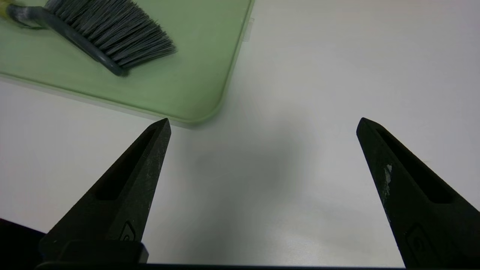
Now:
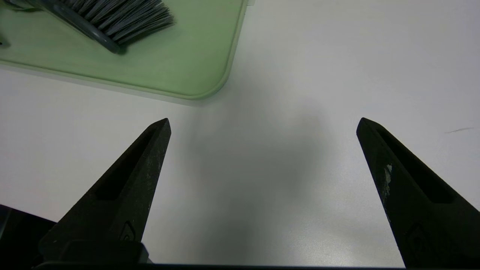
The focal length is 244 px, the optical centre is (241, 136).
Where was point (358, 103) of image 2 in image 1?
[338, 133]
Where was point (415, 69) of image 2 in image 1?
[386, 107]
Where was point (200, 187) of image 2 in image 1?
[194, 204]
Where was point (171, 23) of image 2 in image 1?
[172, 51]
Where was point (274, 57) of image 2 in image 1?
[265, 88]
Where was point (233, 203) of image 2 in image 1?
[225, 220]
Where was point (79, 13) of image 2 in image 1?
[89, 39]
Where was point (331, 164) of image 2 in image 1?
[313, 186]
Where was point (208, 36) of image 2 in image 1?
[206, 65]
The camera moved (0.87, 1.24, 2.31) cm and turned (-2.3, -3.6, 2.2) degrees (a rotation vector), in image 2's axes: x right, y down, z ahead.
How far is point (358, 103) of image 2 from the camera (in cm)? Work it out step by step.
Match in image 1: (338, 133)
Lens distortion: small
With the camera's turn undone = (338, 133) rotated by (2.3, 3.6, -2.2) degrees = (356, 119)
Parallax in y = 119 - 103 = 16 px
Pixels from centre = 119 - 136 = -17 px
Depth = (focal length · move down - pixels from centre · move ahead) / parallax = (244 · 1.24 - (-17) · 2.31) / 16 = (302.56 - (-39.27)) / 16 = 341.83 / 16 = 21.4 cm
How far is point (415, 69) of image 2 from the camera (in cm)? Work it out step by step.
Match in image 1: (386, 107)
Lens distortion: small
With the camera's turn undone = (386, 107) rotated by (2.3, 3.6, -2.2) degrees = (407, 89)
Parallax in y = 89 - 69 = 20 px
Pixels from centre = 89 - 136 = -47 px
Depth = (focal length · move down - pixels from centre · move ahead) / parallax = (244 · 1.24 - (-47) · 2.31) / 20 = (302.56 - (-108.57)) / 20 = 411.13 / 20 = 20.6 cm
